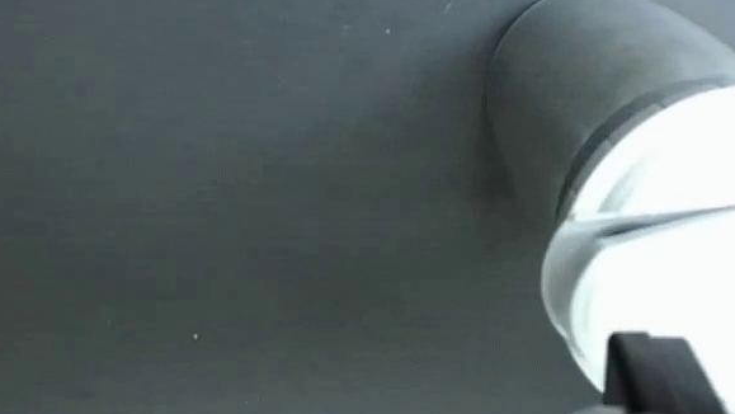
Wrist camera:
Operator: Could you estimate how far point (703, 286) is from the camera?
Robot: roughly 20.2 cm
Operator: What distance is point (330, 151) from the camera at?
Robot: roughly 45.2 cm
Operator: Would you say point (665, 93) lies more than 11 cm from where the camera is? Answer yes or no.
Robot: yes
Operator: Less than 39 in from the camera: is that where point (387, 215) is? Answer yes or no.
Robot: yes
